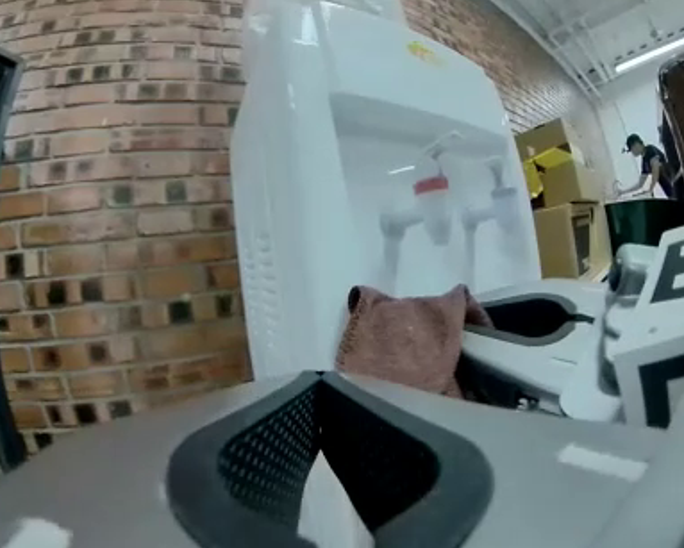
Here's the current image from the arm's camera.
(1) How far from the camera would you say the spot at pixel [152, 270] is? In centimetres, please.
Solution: It's 44.0 centimetres away.
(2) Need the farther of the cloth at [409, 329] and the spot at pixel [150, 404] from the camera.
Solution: The spot at pixel [150, 404] sits farther back.
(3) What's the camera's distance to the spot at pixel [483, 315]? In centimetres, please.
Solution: The camera is 16.4 centimetres from the spot at pixel [483, 315].
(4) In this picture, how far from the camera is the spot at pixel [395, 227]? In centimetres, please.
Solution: Estimated at 21.9 centimetres.
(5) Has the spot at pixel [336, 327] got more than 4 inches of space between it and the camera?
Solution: Yes
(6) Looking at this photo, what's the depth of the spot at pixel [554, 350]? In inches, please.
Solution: The spot at pixel [554, 350] sits about 4.4 inches away.
